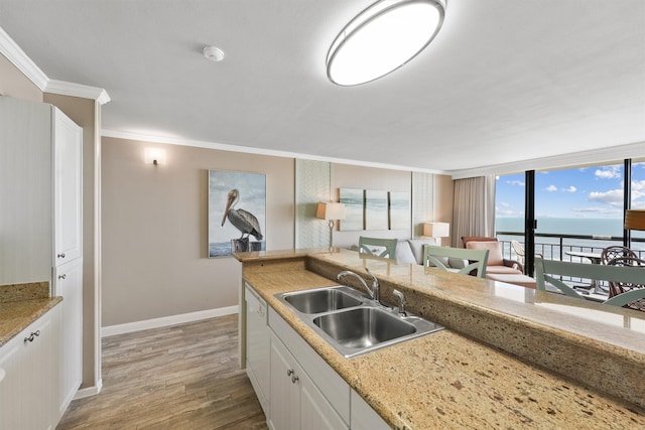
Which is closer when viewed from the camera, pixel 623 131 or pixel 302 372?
pixel 302 372

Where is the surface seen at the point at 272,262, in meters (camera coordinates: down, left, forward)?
(0.43, 0.45, 2.35)

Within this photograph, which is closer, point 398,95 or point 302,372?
point 302,372

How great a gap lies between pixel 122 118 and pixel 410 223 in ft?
15.7

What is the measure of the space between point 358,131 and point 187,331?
10.1 feet

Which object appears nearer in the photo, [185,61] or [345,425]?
[345,425]

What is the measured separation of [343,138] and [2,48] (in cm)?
272

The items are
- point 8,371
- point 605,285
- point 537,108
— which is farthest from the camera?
point 605,285

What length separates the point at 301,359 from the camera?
1139 millimetres

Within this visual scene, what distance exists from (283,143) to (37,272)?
262 centimetres

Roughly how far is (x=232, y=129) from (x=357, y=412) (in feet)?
9.39

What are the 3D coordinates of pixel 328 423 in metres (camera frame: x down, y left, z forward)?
(0.76, -0.02, 0.94)

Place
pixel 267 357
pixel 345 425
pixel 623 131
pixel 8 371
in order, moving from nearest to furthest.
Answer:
1. pixel 345 425
2. pixel 8 371
3. pixel 267 357
4. pixel 623 131

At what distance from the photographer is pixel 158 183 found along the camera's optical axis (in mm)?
3184

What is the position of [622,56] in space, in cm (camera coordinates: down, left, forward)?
(-93, -176, 152)

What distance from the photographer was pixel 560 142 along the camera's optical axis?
3.30 metres

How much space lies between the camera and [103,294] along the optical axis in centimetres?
293

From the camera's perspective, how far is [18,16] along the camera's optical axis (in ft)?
4.08

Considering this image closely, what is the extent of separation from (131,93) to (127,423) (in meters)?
2.38

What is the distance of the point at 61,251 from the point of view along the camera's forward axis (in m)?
1.62

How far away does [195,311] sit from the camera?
132 inches

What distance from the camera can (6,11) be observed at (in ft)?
3.96

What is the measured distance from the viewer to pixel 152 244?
316cm
